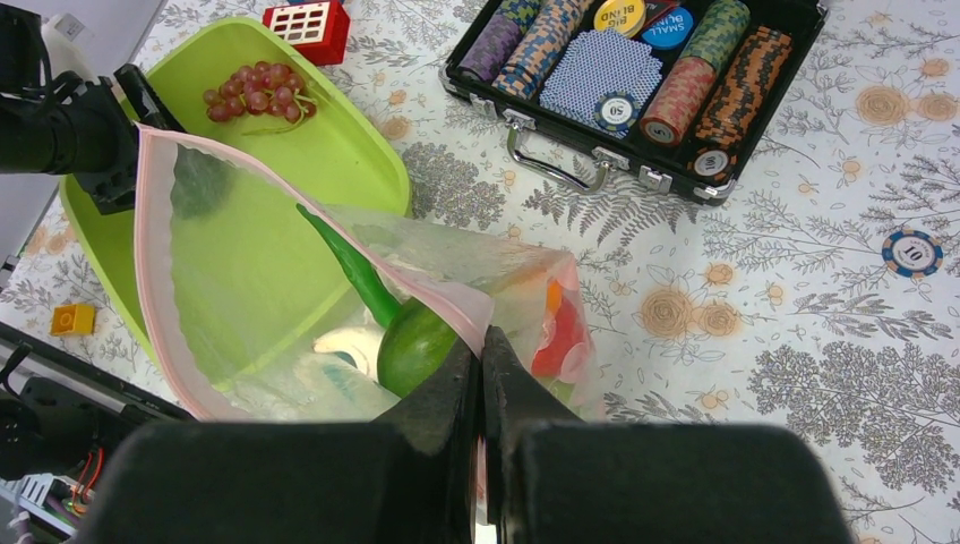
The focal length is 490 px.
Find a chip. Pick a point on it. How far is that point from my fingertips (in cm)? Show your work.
Where the fingertips would meet: pixel (481, 338), depth ≈ 14.9 cm
Chip: pixel (911, 252), depth ≈ 38.5 cm
Forward = object depth − fingertip depth = 38.5 − 14.9 = 23.6 cm
Right of the fingertips ≈ 34.1 cm
Down from the fingertips ≈ -3.9 cm
Total distance = √(forward² + right² + down²) = √(23.6² + 34.1² + (-3.9)²) = 41.7 cm
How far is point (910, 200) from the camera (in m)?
0.398
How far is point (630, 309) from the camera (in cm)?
42.2
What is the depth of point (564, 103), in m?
0.460
